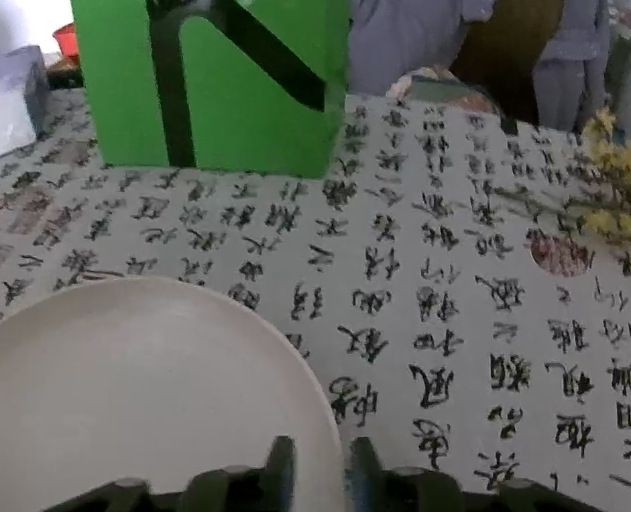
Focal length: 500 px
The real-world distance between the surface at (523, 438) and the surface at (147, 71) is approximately 31.2 centimetres.
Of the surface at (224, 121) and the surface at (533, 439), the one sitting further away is the surface at (224, 121).
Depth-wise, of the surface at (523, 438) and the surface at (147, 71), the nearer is the surface at (523, 438).
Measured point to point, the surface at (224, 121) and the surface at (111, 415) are 20.8 centimetres apart.
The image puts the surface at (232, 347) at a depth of 20.2 centimetres.
